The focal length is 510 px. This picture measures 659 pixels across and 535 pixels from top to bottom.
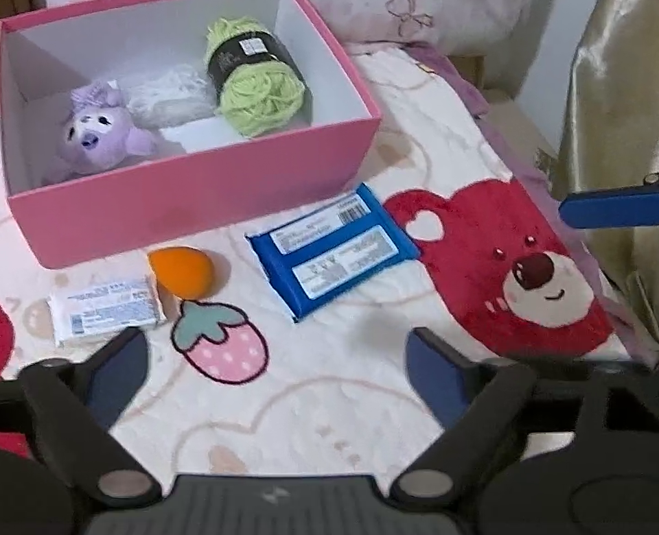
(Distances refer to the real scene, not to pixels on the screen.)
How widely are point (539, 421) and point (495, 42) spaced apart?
26.75 inches

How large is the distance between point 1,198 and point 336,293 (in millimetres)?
303

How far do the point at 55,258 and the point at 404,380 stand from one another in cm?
29.0

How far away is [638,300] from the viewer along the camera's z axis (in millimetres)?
803

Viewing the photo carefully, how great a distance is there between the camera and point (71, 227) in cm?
32.9

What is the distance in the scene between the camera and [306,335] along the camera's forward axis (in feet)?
1.309

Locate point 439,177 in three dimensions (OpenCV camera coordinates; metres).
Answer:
(0.111, -0.088, 0.500)

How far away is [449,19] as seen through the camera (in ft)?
1.858

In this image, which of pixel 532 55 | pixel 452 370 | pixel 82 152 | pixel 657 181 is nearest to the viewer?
pixel 452 370

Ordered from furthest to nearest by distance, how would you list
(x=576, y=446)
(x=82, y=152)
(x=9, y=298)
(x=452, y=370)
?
(x=82, y=152)
(x=9, y=298)
(x=452, y=370)
(x=576, y=446)

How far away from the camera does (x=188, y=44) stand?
0.462m

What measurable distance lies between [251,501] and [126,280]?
343 millimetres

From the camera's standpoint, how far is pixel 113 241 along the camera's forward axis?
37.3cm

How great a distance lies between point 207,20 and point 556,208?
415mm

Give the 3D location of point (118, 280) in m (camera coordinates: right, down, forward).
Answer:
(-0.167, 0.012, 0.384)

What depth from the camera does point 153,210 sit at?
14.08 inches

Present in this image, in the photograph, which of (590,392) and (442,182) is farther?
(442,182)

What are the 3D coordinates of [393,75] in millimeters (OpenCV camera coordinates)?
(77, -218, 557)

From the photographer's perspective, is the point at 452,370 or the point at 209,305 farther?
the point at 209,305

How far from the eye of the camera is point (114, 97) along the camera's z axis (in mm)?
417

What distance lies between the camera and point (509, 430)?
79mm

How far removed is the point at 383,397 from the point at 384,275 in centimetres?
10.7
